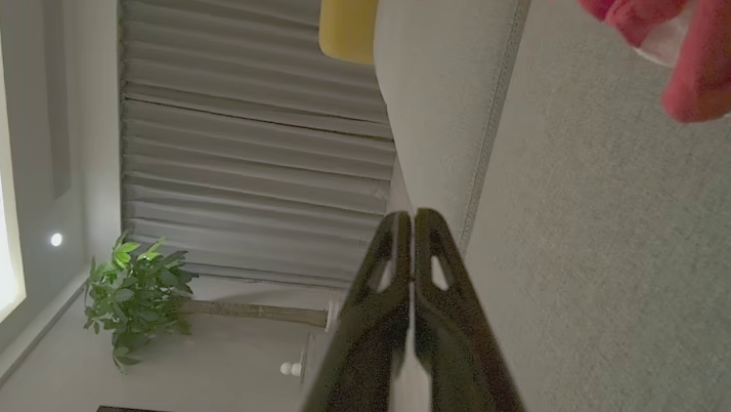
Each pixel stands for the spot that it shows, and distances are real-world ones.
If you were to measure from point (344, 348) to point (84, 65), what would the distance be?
13.718 feet

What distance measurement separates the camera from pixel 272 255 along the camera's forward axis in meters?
4.224

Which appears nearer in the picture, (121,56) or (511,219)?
(511,219)

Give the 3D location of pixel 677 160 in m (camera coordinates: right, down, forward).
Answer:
(0.110, -0.016, 0.169)

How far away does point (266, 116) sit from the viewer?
12.430ft

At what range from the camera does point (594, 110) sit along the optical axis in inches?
8.97

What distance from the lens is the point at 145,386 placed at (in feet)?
10.337

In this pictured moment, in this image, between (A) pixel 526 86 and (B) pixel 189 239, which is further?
(B) pixel 189 239

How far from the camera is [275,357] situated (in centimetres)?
352.2

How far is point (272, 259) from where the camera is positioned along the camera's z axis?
4.238 meters

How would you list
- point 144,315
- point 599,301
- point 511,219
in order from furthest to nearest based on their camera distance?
point 144,315 > point 511,219 > point 599,301

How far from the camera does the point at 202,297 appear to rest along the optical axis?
3996 mm

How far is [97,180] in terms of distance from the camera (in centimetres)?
395.5

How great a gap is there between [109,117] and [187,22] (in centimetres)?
91.3

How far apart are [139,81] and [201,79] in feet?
1.433

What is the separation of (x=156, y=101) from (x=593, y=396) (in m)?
3.998

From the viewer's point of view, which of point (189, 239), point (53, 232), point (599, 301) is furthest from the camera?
point (189, 239)

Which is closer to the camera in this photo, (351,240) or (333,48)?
(333,48)

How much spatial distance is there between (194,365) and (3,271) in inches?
52.01

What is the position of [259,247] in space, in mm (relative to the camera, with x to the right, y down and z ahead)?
(-852, 333, 4197)

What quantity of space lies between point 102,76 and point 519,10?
3791 mm

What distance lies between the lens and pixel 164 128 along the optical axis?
383.9cm

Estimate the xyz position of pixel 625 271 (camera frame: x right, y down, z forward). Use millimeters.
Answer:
(102, 26, 192)
